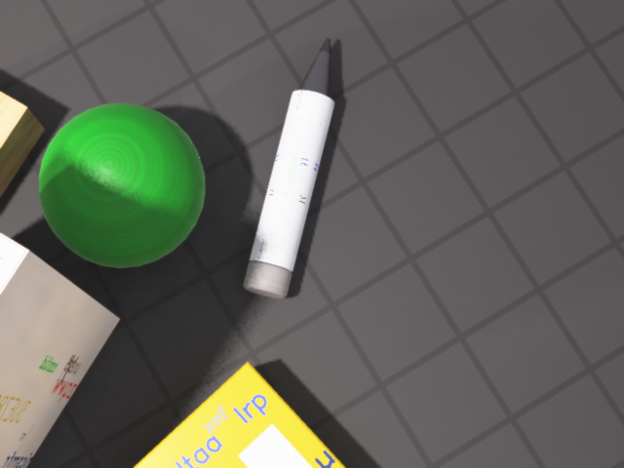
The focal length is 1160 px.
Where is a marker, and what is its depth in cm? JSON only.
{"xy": [292, 181], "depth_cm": 48.7}
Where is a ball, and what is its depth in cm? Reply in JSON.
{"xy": [121, 185], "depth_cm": 43.8}
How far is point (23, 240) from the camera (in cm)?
50.1
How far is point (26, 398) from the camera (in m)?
0.422
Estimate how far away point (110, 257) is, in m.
0.455
